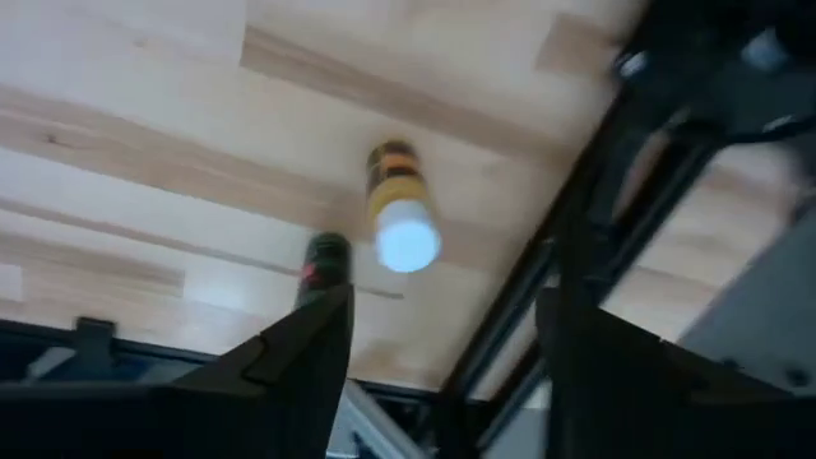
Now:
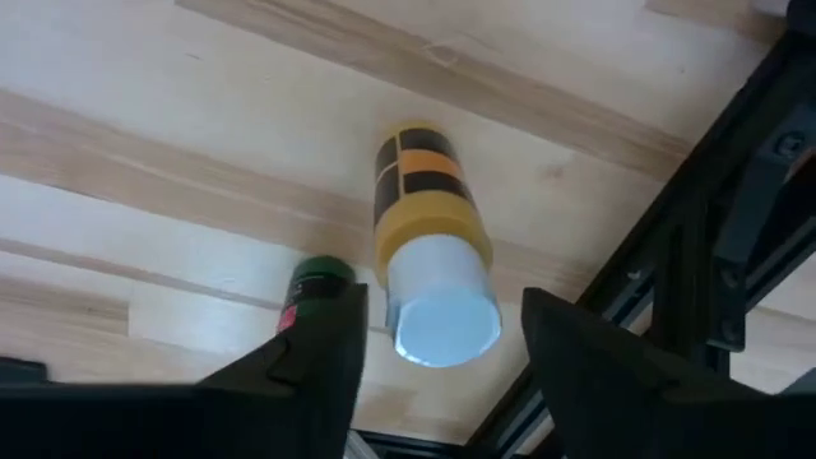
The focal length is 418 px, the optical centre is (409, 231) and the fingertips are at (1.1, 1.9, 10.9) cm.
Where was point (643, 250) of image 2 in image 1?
[551, 224]
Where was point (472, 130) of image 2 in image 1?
[432, 143]
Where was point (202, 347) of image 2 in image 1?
[238, 307]
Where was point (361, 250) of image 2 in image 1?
[356, 227]
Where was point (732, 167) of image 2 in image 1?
[597, 164]
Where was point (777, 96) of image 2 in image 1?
[619, 120]
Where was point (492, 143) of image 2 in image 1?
[446, 151]
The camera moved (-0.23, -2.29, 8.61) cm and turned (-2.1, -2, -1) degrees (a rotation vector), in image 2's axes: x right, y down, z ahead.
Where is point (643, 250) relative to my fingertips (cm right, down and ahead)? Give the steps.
Same point in image 1: (551, 224)
Lens distortion: small
Corrected for the turn = (551, 224) rotated by (2.1, 2, 1) degrees = (568, 211)
Disparity in x = 568 − 643 = -75 px
Pixels from centre = 568 − 409 = 159 px
Depth = (focal length × move right − pixels from centre × move ahead) ÷ disparity = (418 × (-0.23) − 159 × 8.61) ÷ (-75) = (-96.14 − 1368.99) ÷ (-75) = -1465.13 ÷ (-75) = 19.5 cm
Right of the camera = (x − centre x) × depth ÷ focal length = (643 − 409) × 19.5 ÷ 418 = 10.9 cm
Down from the camera = (y − centre y) × depth ÷ focal length = (250 − 231) × 19.5 ÷ 418 = 0.9 cm
Offset = (right, down, depth) − fingertips = (10.9, 0.9, 19.5) − (1.1, 1.9, 10.9) = (9.8, -1.0, 8.6) cm
Would closing now pinch that exact spot? no
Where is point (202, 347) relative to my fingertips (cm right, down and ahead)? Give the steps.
Same point in image 1: (238, 307)
Lens distortion: small
Corrected for the turn = (238, 307) rotated by (2.1, 2, 1) degrees = (255, 288)
Disparity in y = 288 − 347 = -59 px
Pixels from centre = 288 − 231 = 57 px
Depth = (focal length × move down − pixels from centre × move ahead) ÷ disparity = (418 × (-2.29) − 57 × 8.61) ÷ (-59) = (-957.22 − 490.77) ÷ (-59) = -1447.99 ÷ (-59) = 24.5 cm
Right of the camera = (x − centre x) × depth ÷ focal length = (202 − 409) × 24.5 ÷ 418 = -12.1 cm
Down from the camera = (y − centre y) × depth ÷ focal length = (347 − 231) × 24.5 ÷ 418 = 6.8 cm
Offset = (right, down, depth) − fingertips = (-12.1, 6.8, 24.5) − (1.1, 1.9, 10.9) = (-13.2, 4.9, 13.6) cm
Would closing now pinch that exact spot? no
